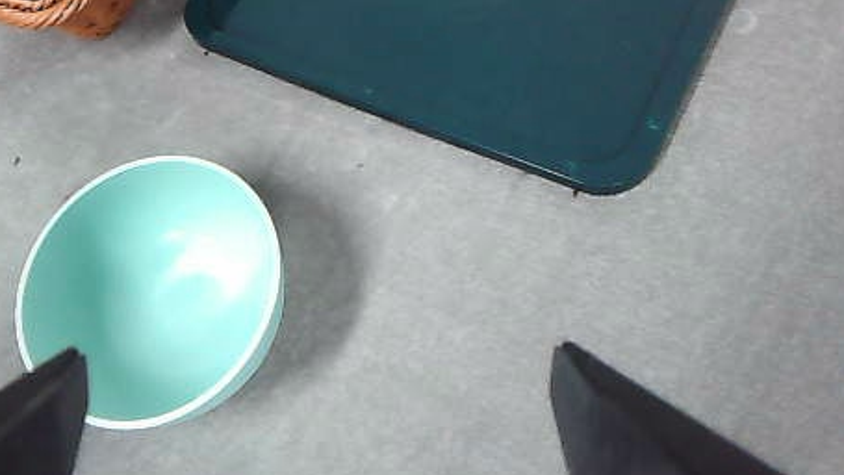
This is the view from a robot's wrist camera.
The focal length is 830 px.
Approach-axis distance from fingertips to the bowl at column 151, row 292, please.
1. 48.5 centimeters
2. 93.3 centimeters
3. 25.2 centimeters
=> 3.
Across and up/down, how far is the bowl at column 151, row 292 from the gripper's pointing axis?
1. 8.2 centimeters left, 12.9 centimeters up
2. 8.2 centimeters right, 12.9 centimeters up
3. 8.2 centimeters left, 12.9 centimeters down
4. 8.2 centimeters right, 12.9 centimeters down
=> 3.
